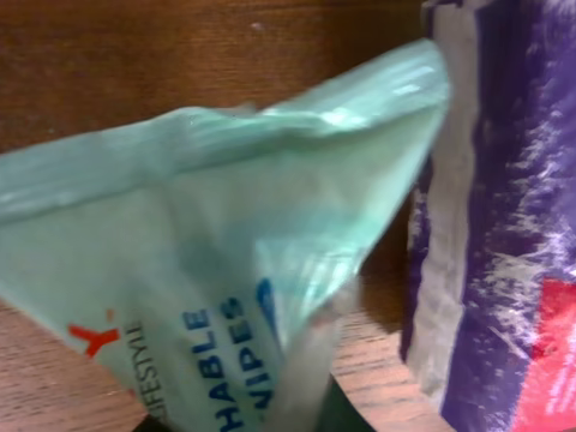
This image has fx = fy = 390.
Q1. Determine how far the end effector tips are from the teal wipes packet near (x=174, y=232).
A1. 5.1 centimetres

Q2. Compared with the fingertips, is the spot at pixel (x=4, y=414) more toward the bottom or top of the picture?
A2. bottom

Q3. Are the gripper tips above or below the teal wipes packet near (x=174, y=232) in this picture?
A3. below

